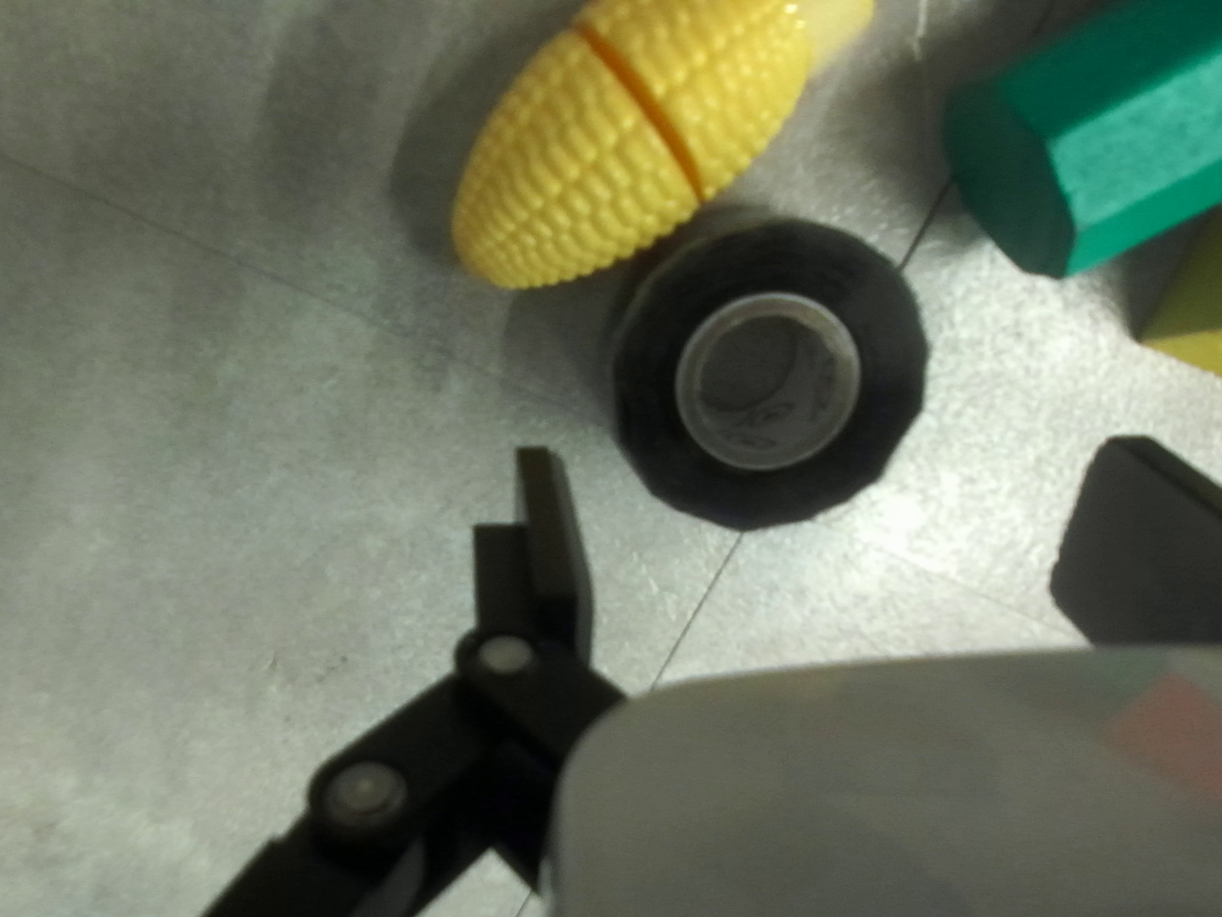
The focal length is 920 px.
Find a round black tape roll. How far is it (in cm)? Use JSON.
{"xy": [679, 425], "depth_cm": 16.3}
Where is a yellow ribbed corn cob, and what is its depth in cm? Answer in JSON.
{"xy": [654, 135], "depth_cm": 14.2}
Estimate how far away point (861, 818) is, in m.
0.07
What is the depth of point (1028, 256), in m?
0.16
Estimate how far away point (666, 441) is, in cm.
16.4
